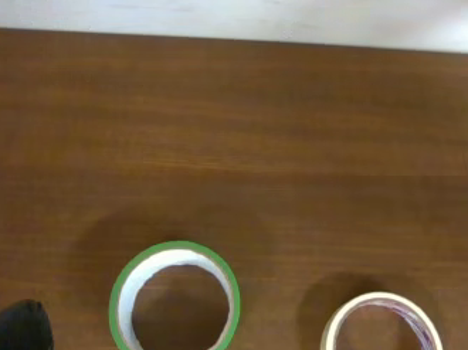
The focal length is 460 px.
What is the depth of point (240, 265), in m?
0.383
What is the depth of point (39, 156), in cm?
40.4
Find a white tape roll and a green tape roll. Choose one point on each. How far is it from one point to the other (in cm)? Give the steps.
White tape roll: pixel (379, 299), depth ≈ 36.1 cm
Green tape roll: pixel (176, 252), depth ≈ 33.5 cm
Offset across the image ≈ 15.9 cm
Depth offset = 36.1 − 33.5 = 2.6 cm
Total distance = √(offset across the image² + depth offset²) = √(15.9² + 2.6²) = 16.1 cm
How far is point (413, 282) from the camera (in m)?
0.393
